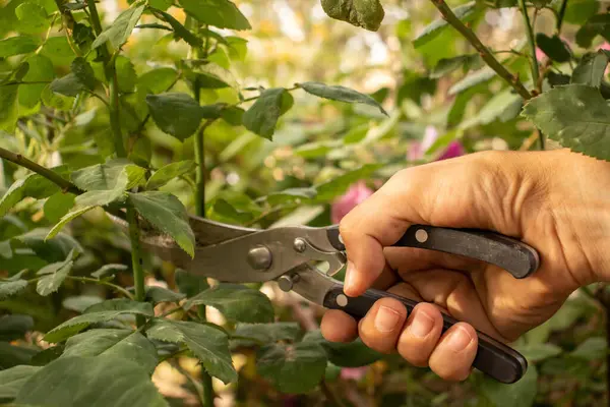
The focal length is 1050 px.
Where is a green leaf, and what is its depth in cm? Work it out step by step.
Location: (98, 317)
Edge pixels: (45, 335), (148, 303)
Size in the image = sqrt((148 - 45)^2 + (335 - 303)^2) = 108 px
Actual size: about 5.0 cm
Depth = focal length * actual size / size in the image = 1050 * 5.0 / 108 = 48.6 cm
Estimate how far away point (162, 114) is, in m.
0.523
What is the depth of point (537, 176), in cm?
53.1
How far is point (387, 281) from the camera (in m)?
0.631
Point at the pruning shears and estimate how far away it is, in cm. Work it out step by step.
Location: (328, 246)
Edge pixels: (115, 219), (530, 274)
Size in the image = sqrt((530 - 115)^2 + (274 - 219)^2) = 419 px
Actual size: about 22.8 cm
Depth = focal length * actual size / size in the image = 1050 * 22.8 / 419 = 57.1 cm
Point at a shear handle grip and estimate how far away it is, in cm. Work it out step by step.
Location: (466, 245)
Edge pixels: (327, 229), (539, 259)
Size in the image = sqrt((539 - 327)^2 + (259 - 229)^2) = 214 px
Actual size: about 10.7 cm
Depth = focal length * actual size / size in the image = 1050 * 10.7 / 214 = 52.5 cm
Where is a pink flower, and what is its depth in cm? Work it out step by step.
Location: (429, 141)
Edge pixels: (410, 146), (463, 148)
Size in the image = sqrt((463 - 410)^2 + (148 - 146)^2) = 53 px
Actual size: about 4.2 cm
Depth = focal length * actual size / size in the image = 1050 * 4.2 / 53 = 83.2 cm
